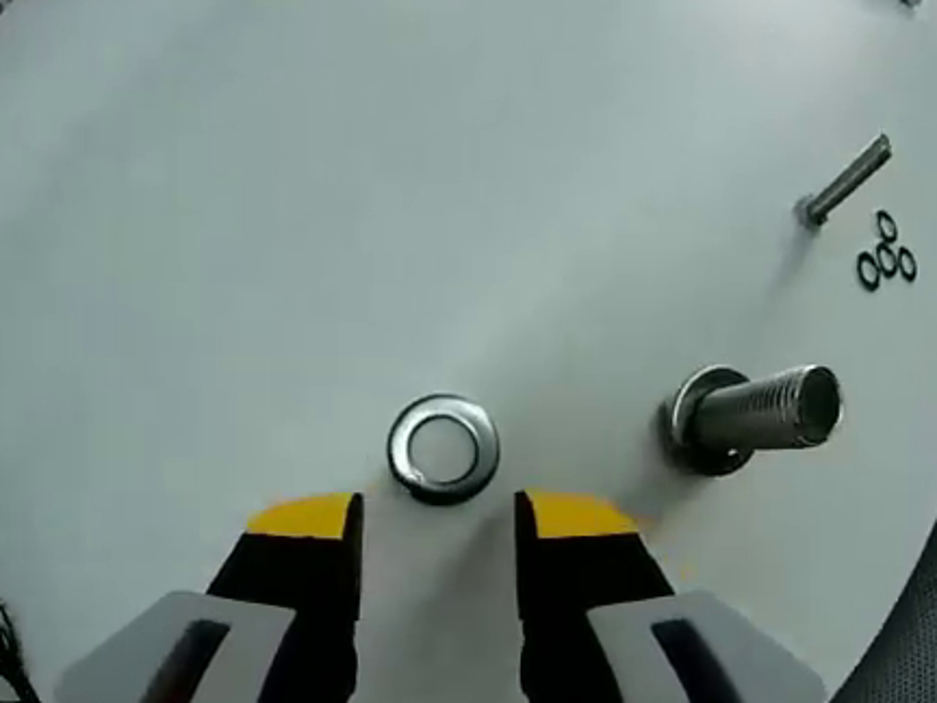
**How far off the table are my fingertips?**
19 mm

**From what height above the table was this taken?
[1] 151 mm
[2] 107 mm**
[1]

